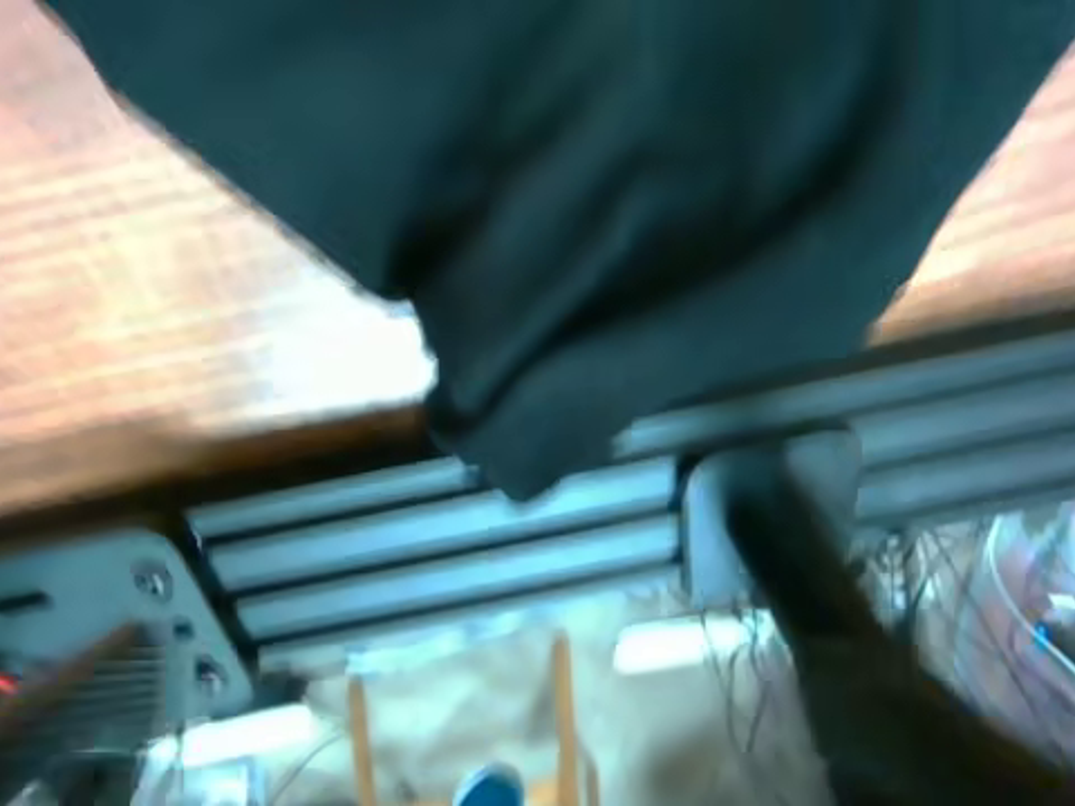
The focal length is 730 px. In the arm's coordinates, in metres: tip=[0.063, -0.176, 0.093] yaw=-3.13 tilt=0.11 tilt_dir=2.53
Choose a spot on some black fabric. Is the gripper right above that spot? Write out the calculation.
Black fabric: pixel (646, 180)
Spot straight below the gripper: (453, 348)
Error right in the image ≈ 0.045 m
Error up in the image ≈ 0.038 m
Image right, in the arm's axes = (cos(yaw), sin(yaw)) = (cos(-3.13), sin(-3.13)) = (-1.000, -0.012)
Image up, in the arm's axes = (-sin(yaw), cos(yaw)) = (0.012, -1.000)
Move = error right · image right + error up · image up = 0.045 · (-1.000, -0.012) + 0.038 · (0.012, -1.000) = (-0.045, -0.039) m
Target = tip + move = (0.063, -0.176) + (-0.045, -0.039) = (0.018, -0.215) m
Distance to move = √((-0.045)² + (-0.039)²) = 0.060 m
Lined up (within 0.02 m)? 0.060 ≥ 0.02, so no
